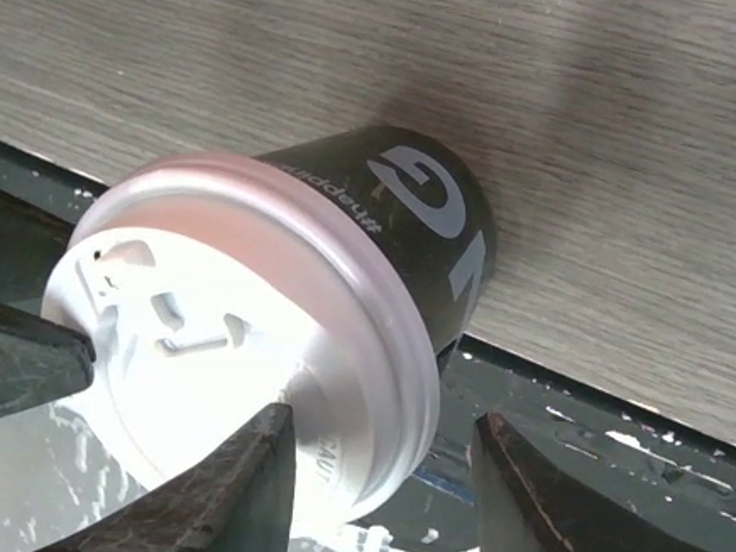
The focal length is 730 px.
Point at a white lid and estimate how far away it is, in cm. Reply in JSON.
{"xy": [234, 295], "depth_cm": 13.2}
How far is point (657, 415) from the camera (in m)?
0.229
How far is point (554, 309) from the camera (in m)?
0.227
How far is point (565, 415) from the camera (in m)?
0.243
